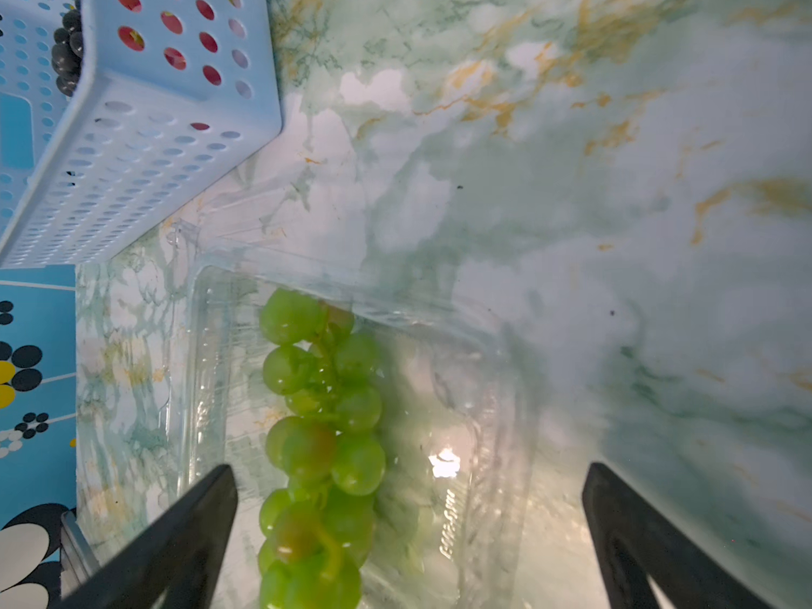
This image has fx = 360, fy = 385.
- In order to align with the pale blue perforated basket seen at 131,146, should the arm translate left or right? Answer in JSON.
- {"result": "left"}
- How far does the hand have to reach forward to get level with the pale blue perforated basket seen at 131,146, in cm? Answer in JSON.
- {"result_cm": 12.2}
